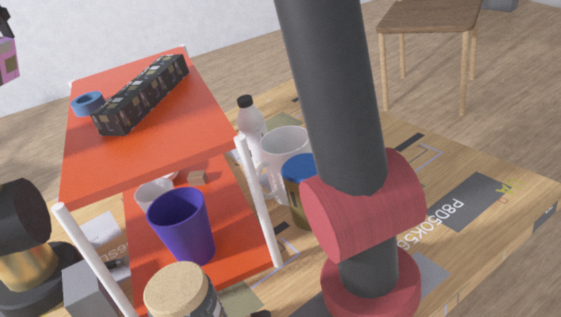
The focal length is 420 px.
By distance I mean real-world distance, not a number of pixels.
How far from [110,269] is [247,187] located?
27.9 centimetres

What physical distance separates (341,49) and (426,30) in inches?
68.47

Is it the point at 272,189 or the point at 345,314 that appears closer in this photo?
the point at 345,314

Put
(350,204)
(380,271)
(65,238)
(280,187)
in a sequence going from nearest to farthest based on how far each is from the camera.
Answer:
(350,204)
(380,271)
(280,187)
(65,238)

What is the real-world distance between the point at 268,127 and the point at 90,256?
21.58 inches

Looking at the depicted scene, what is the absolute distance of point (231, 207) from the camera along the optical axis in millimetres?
760

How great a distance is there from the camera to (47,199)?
7.363ft

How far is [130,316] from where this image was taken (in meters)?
0.583

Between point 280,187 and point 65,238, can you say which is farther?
point 65,238

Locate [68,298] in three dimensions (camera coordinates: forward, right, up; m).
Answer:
(0.586, -0.293, -0.195)

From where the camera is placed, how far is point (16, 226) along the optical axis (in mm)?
592

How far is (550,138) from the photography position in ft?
6.014

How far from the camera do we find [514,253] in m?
1.403

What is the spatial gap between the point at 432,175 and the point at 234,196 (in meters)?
0.357

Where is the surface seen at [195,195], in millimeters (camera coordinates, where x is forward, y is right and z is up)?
(654, -131, -57)

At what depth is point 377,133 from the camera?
423 mm

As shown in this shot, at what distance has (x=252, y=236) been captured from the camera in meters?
0.690

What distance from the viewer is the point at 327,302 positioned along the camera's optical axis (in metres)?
0.550

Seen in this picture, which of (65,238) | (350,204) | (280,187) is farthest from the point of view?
(65,238)

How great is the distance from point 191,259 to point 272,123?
44.1 centimetres

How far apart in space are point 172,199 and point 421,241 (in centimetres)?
38.5

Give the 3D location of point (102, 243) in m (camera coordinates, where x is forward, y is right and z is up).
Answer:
(0.772, -0.325, -0.155)

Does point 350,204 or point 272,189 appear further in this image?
point 272,189
